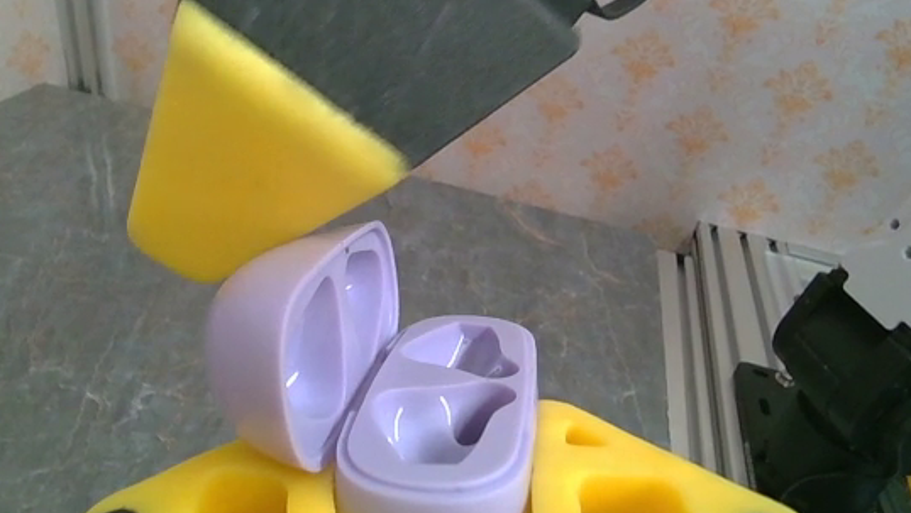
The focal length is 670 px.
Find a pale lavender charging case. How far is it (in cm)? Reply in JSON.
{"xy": [436, 473], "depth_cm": 6.2}
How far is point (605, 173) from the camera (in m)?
0.70
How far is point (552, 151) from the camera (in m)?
0.70
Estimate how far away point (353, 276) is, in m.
0.09
